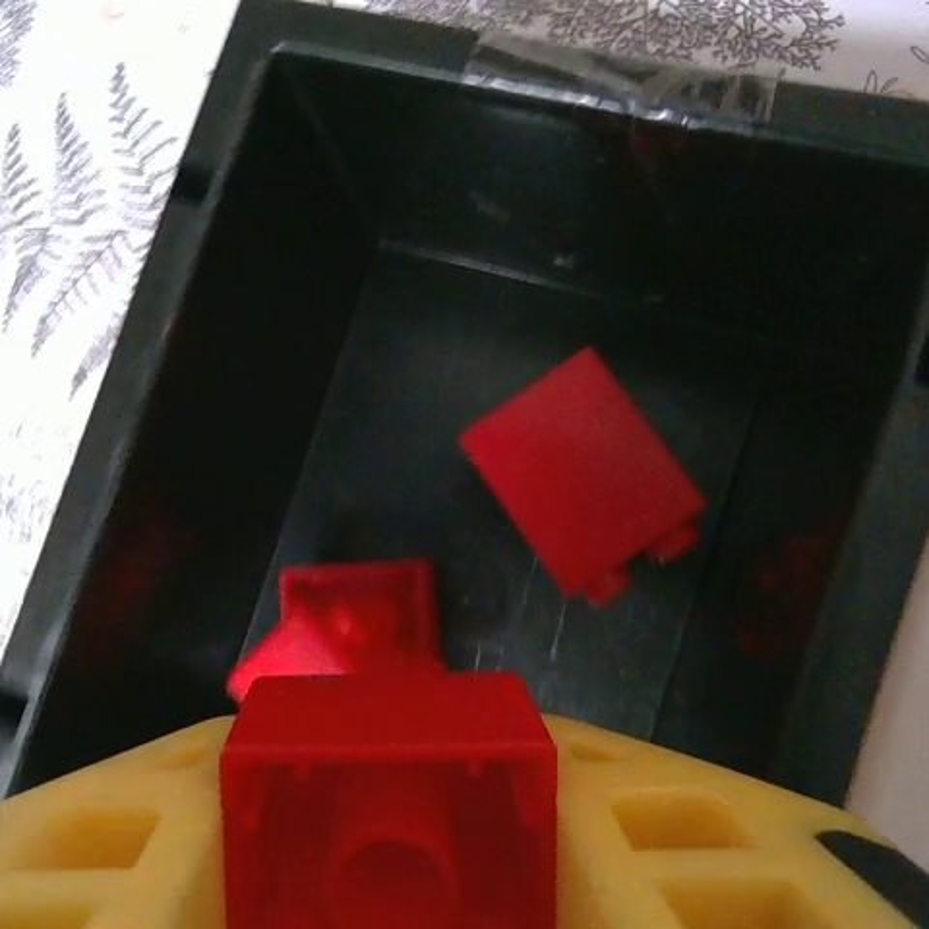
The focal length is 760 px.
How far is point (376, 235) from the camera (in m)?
0.186
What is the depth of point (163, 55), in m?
0.220
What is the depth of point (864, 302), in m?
0.120
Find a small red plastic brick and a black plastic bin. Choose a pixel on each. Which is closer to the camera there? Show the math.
Small red plastic brick: at (389, 765), depth ≈ 6.7 cm
Black plastic bin: at (169, 446), depth ≈ 13.1 cm
Depths: 6.7 < 13.1
Answer: small red plastic brick
